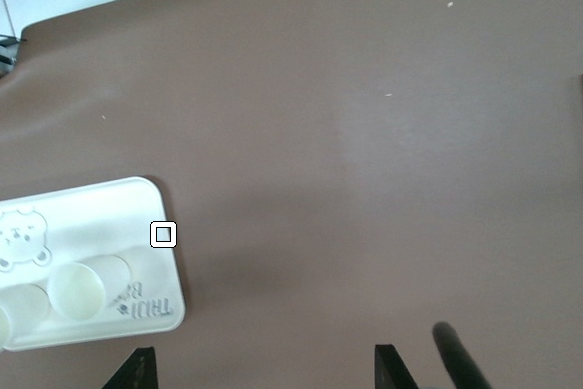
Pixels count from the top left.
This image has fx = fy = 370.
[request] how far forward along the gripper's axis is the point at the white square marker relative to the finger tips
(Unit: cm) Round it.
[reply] Roughly 36 centimetres.
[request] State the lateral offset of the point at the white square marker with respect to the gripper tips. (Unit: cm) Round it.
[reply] 16 centimetres to the left.
